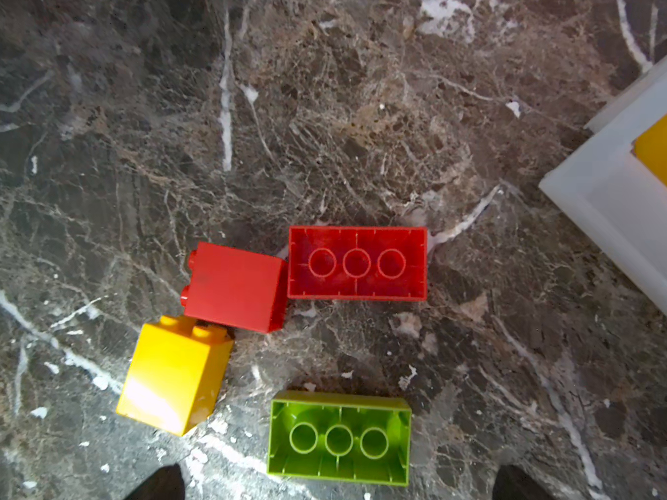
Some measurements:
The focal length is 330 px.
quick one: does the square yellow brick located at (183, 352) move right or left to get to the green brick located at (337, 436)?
right
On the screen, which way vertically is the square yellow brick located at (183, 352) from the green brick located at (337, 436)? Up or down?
up
